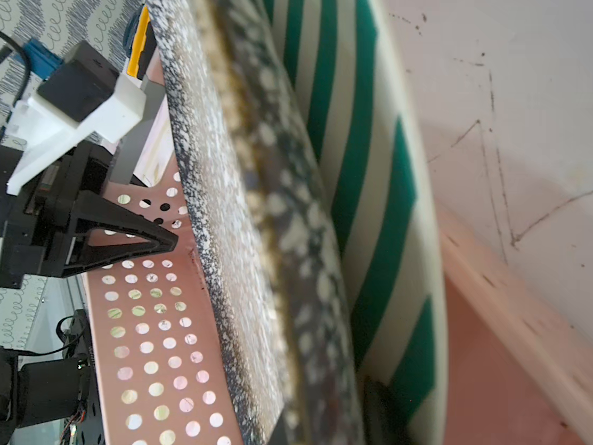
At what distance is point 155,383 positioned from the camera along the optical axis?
0.24 m

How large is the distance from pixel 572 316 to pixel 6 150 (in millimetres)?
330

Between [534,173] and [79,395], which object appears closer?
[534,173]

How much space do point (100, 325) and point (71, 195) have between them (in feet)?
0.27

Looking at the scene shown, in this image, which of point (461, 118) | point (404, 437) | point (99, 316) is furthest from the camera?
point (99, 316)

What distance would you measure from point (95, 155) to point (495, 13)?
0.870 ft

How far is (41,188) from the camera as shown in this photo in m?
0.25

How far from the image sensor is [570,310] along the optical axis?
0.13 metres

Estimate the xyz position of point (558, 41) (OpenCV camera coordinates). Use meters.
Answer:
(0.113, -0.073, 0.139)

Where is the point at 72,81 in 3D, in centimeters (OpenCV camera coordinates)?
(-12.4, -7.4, 21.0)

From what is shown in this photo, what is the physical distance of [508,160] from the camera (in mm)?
151

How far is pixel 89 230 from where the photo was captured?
0.862 feet

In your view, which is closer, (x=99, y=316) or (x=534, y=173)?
(x=534, y=173)

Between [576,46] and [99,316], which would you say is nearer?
[576,46]

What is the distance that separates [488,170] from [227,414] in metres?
0.21

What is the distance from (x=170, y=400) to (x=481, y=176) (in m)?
0.22

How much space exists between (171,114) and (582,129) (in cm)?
19.1

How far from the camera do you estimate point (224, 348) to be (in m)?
0.25

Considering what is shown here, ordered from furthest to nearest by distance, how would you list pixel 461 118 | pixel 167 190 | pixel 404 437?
1. pixel 167 190
2. pixel 461 118
3. pixel 404 437

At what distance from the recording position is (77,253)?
270mm

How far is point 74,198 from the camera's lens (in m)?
0.26

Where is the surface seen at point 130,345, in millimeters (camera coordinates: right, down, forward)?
(-107, 74, 253)

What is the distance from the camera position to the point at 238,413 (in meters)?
0.23
